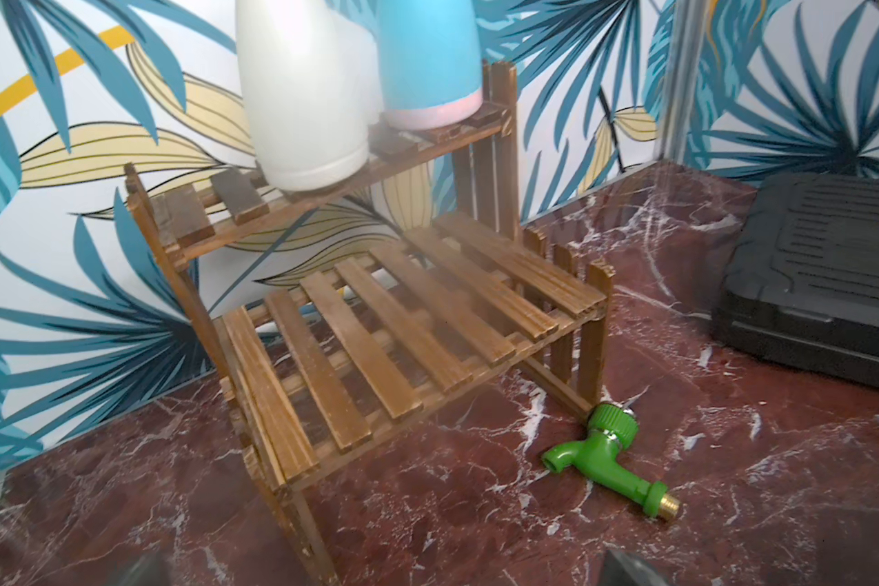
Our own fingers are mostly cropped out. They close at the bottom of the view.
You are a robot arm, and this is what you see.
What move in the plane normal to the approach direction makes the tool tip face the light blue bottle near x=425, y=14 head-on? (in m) 0.032 to the right, 0.116 up
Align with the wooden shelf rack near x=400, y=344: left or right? right
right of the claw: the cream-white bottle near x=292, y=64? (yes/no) No.
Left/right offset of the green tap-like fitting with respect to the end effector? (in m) 0.195 to the right
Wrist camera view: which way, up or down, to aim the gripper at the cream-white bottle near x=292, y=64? up
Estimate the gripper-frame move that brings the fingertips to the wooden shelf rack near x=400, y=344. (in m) 0.016 to the right, 0.108 down, 0.267 forward
